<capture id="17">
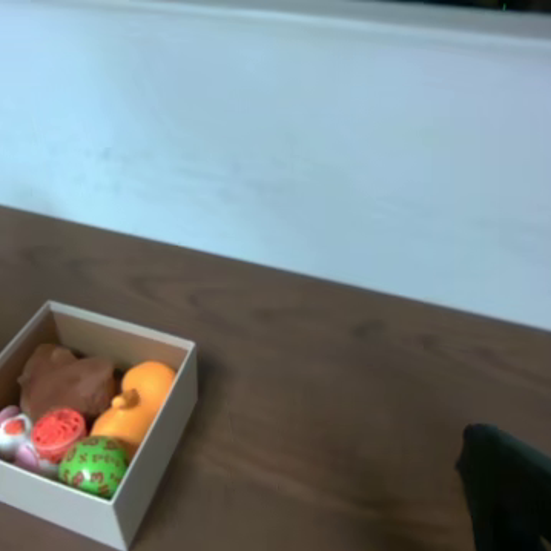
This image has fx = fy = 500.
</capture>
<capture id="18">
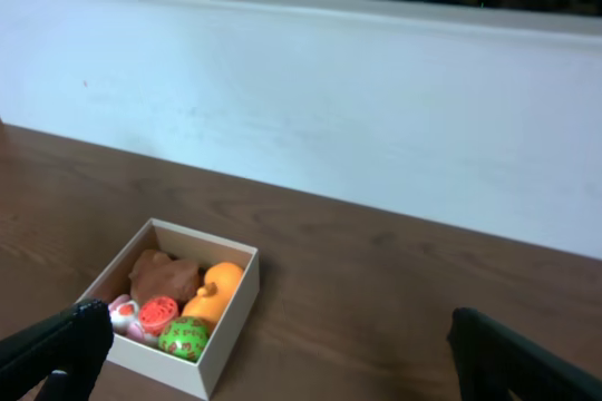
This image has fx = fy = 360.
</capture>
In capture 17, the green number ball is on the left.
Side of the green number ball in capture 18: left.
